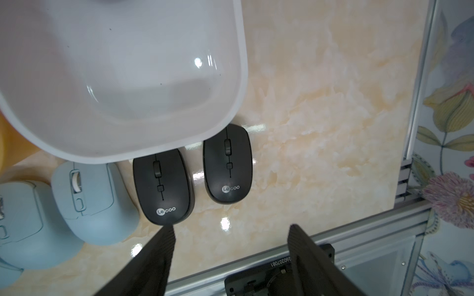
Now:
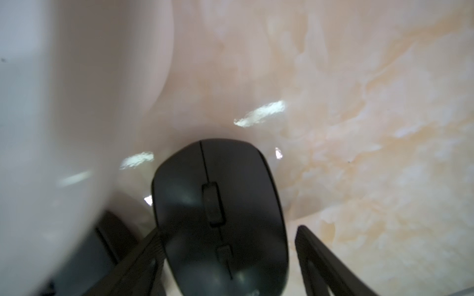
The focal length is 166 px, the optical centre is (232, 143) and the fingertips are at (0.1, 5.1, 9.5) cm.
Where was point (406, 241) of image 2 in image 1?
[310, 188]
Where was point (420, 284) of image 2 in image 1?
[320, 217]
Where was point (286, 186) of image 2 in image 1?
[256, 150]
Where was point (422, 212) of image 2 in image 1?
[316, 173]
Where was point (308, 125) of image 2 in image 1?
[266, 125]
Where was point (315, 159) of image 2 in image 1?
[269, 139]
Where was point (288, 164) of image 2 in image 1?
[257, 140]
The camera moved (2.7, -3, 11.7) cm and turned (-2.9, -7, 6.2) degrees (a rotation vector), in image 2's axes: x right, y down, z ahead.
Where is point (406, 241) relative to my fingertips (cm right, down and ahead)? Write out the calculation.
Match in image 1: (310, 188)
Lens distortion: small
With the camera's turn undone = (310, 188) rotated by (2.9, 7, -6.2) degrees = (340, 172)
Parallax in y = 172 − 241 = -69 px
Pixels from centre = 172 − 143 = 29 px
Depth = (focal length × move down − pixels from centre × move ahead) ÷ parallax = (166 × (-3) − 29 × 11.7) ÷ (-69) = (-498 − 339.3) ÷ (-69) = -837.3 ÷ (-69) = 12.1 cm
Right of the camera ≈ 12.7 cm
Down from the camera ≈ 6.7 cm
Offset = (right, down, depth) − fingertips = (12.7, 6.7, 12.1) − (0.1, 5.1, 9.5) = (12.6, 1.6, 2.6) cm
Is that point where the fingertips would close? no
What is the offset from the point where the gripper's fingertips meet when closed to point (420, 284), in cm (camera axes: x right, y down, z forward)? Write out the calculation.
Match in image 1: (320, 217)
Lens distortion: small
With the camera's turn undone = (320, 217) rotated by (2.9, 7, -6.2) degrees = (353, 201)
Parallax in y = 201 − 284 = -83 px
Pixels from centre = 201 − 143 = 58 px
Depth = (focal length × move down − pixels from centre × move ahead) ÷ parallax = (166 × (-3) − 58 × 11.7) ÷ (-83) = (-498 − 678.6) ÷ (-83) = -1176.6 ÷ (-83) = 14.2 cm
Right of the camera ≈ 16.1 cm
Down from the camera ≈ 11.3 cm
Offset = (right, down, depth) − fingertips = (16.1, 11.3, 14.2) − (0.1, 5.1, 9.5) = (16.0, 6.2, 4.7) cm
Is that point where the fingertips would close? no
